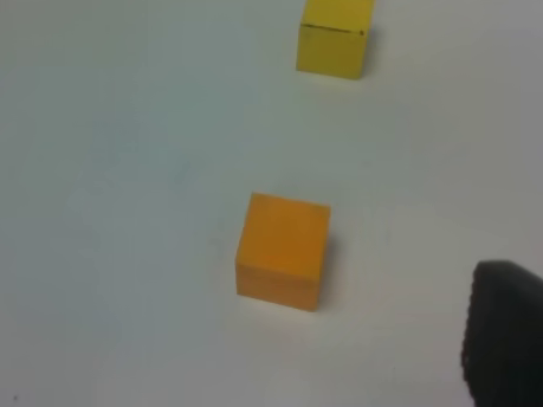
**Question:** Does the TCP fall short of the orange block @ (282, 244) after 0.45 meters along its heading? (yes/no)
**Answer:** No.

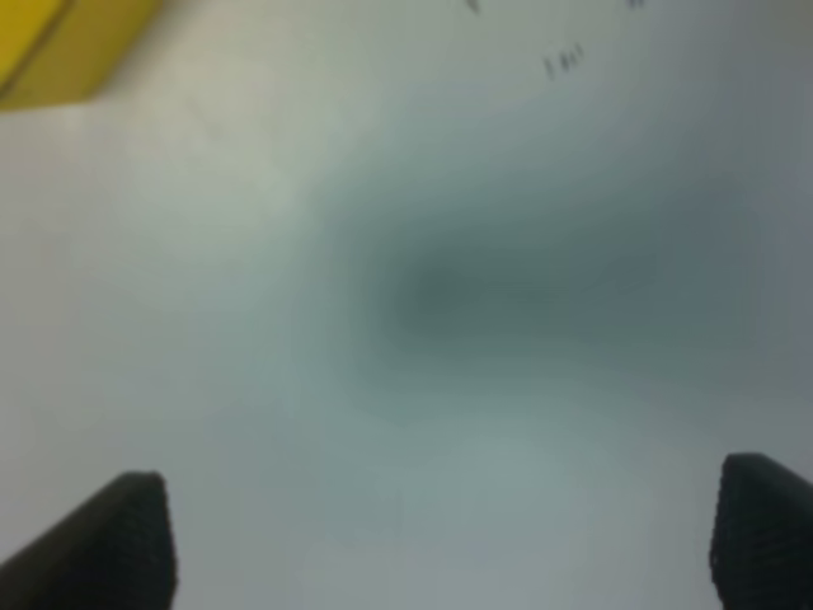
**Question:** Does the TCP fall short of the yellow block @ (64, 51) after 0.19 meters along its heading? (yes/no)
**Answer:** No.

